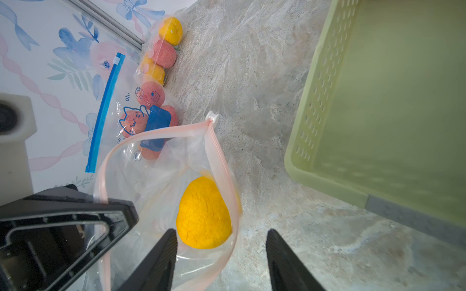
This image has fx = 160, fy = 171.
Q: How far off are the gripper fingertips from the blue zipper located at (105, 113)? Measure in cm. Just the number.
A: 35.2
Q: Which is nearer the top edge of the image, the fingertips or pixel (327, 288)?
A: the fingertips
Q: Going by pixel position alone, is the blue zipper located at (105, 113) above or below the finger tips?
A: above
